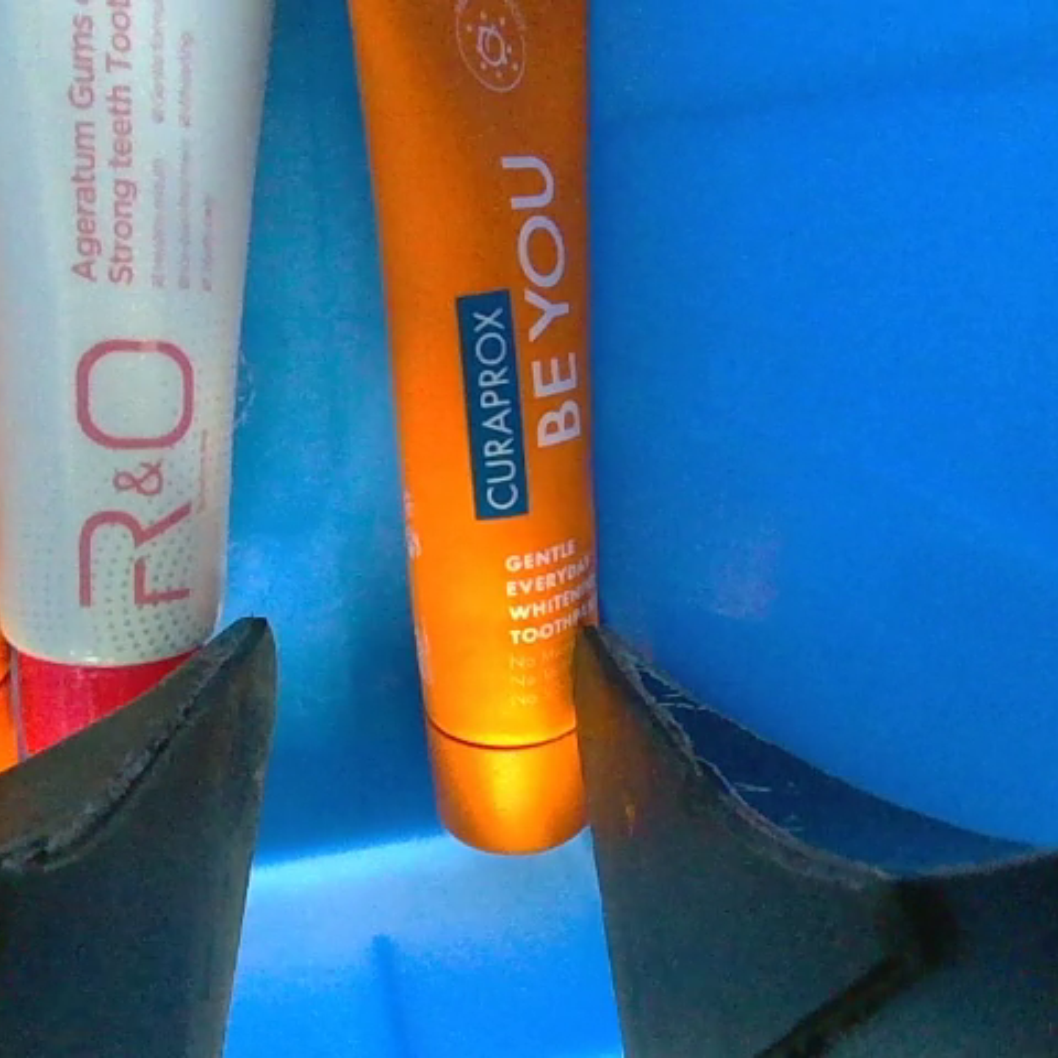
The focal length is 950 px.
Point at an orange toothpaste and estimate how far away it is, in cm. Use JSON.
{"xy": [472, 67], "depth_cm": 11.8}
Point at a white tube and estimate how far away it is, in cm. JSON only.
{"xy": [109, 87], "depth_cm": 11.5}
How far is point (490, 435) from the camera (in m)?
0.13
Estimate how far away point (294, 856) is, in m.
0.18
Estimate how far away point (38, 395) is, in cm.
12.2
